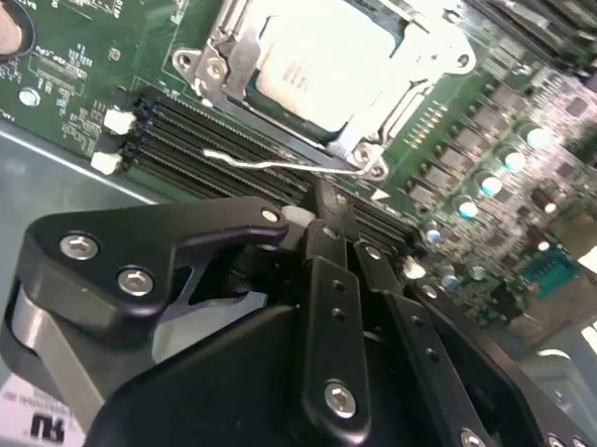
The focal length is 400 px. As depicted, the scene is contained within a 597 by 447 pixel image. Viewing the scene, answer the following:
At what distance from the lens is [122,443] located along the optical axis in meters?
0.051

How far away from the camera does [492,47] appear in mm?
155

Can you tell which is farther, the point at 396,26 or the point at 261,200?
the point at 396,26

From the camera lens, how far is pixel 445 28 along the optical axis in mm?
150

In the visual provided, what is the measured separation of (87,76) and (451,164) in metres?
0.160

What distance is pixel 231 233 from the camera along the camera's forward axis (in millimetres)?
101

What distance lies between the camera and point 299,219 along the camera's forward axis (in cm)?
13.3

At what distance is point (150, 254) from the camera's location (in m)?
0.080

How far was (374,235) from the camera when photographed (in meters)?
0.203

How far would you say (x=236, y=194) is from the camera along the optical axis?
7.60 inches

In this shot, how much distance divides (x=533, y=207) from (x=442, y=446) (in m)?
0.166

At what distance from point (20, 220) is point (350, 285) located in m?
0.181

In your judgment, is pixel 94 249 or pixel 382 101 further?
pixel 382 101

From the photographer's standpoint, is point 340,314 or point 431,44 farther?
point 431,44

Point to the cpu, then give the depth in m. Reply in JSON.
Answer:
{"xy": [315, 61], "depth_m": 0.153}

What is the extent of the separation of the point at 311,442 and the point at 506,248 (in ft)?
0.604

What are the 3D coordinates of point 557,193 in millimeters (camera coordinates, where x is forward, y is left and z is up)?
(188, -123, 14)

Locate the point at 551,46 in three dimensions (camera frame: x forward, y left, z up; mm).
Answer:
(152, -97, 68)
